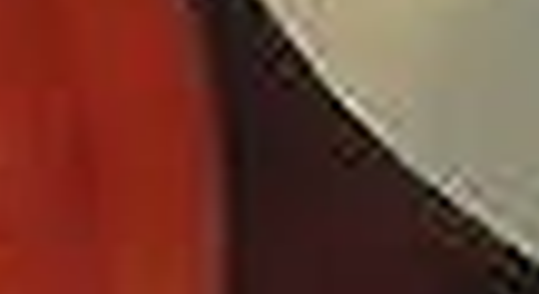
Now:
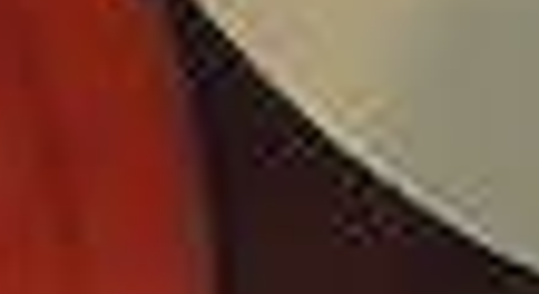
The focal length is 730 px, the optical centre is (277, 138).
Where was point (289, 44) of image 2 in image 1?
[347, 47]
